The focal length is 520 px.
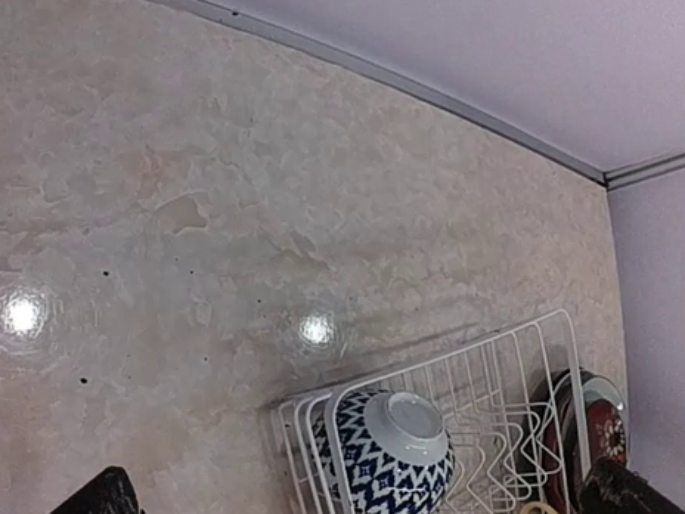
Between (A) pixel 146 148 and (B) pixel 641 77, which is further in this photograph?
(B) pixel 641 77

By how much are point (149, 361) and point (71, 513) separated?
0.298 metres

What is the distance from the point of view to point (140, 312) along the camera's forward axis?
14.17 inches

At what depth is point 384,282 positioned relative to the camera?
19.88 inches

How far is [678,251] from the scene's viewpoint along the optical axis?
82.4cm

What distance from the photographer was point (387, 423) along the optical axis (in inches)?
13.58

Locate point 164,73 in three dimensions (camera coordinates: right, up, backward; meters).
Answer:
(-0.150, 0.154, -0.404)

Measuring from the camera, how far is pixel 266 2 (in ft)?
1.556

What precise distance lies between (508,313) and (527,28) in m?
0.338

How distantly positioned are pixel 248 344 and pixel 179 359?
0.060 metres

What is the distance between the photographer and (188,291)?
1.263ft

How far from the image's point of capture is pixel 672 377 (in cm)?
80.1

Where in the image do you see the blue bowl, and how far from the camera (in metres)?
(387, 452), 0.334 metres

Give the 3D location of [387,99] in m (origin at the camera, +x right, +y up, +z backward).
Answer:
(0.050, 0.175, -0.561)

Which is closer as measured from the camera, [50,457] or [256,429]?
[50,457]

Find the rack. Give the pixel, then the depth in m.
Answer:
[468,356], 0.559 m

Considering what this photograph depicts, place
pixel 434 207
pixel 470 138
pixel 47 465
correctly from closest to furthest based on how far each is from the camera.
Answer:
pixel 47 465 < pixel 434 207 < pixel 470 138

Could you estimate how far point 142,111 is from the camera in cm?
38.7

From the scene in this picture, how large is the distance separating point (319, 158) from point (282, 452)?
267mm
